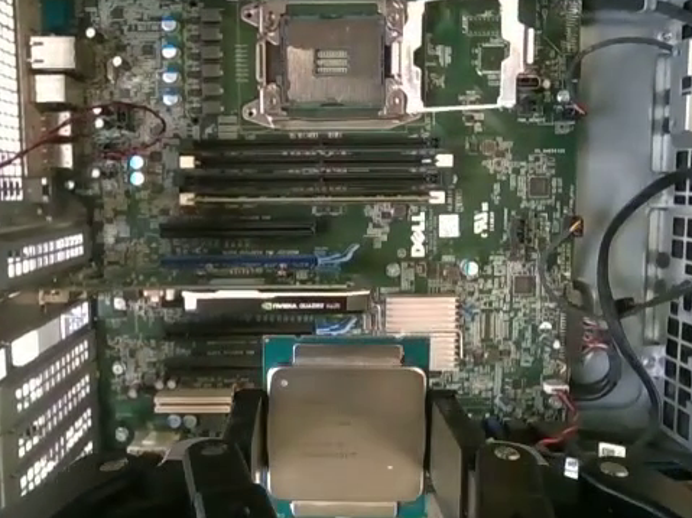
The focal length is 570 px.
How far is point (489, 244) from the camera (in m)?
0.337
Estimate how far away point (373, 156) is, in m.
0.329
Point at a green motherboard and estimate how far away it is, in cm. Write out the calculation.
Position in the image: (350, 160)
Endpoints: (99, 178), (574, 157)
Size in the image = sqrt((574 - 99)^2 + (178 - 157)^2) = 475 px
Real size: about 27.7 cm
Distance from the camera = focal length * real size / size in the image = 570 * 27.7 / 475 = 33.2 cm
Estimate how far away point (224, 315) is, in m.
0.339
